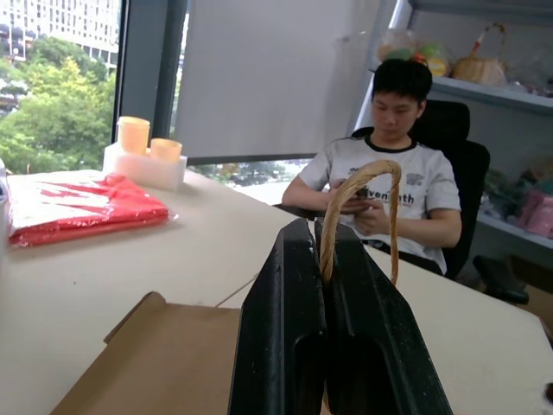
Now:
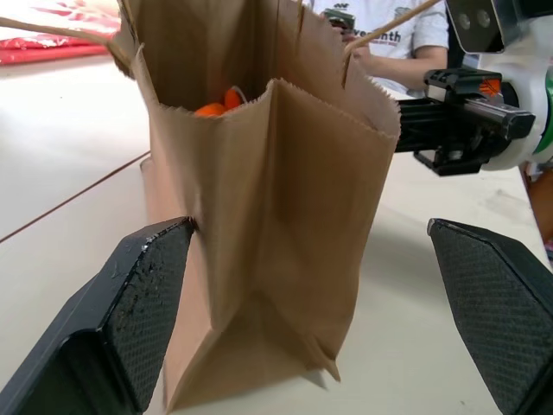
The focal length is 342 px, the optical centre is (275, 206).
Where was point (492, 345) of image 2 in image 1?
on the gripper
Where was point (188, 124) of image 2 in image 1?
moved
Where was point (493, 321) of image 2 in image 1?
on the gripper
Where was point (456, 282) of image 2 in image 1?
on the gripper
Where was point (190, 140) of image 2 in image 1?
moved
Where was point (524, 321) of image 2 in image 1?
on the gripper
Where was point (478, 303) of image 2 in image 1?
on the gripper
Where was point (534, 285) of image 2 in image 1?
on the gripper
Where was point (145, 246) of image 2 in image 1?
on the gripper
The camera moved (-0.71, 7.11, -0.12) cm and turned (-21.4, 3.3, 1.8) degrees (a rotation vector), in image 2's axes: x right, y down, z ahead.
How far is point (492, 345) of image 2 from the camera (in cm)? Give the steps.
Match in image 1: it moves with the camera, so can't triangulate
Depth by eye ≈ 7.1 cm
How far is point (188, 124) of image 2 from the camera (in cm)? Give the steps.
Match in image 1: it moved, so can't triangulate
Depth by eye ≈ 7.8 cm
